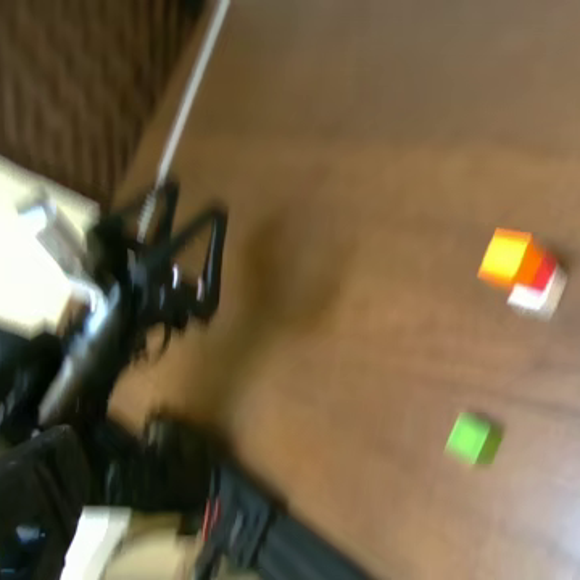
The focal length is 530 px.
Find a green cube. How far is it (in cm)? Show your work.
Pixel: (474, 440)
Opposite edges: (452, 429), (496, 450)
Apparent span = sqrt((496 - 452)^2 + (450 - 429)^2) = 49 px
Actual span: about 3.4 cm
Distance = focal length * actual span / apparent span = 530 * 3.4 / 49 = 36.8 cm
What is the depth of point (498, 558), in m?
0.356
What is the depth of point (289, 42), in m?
0.719
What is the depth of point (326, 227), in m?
0.560
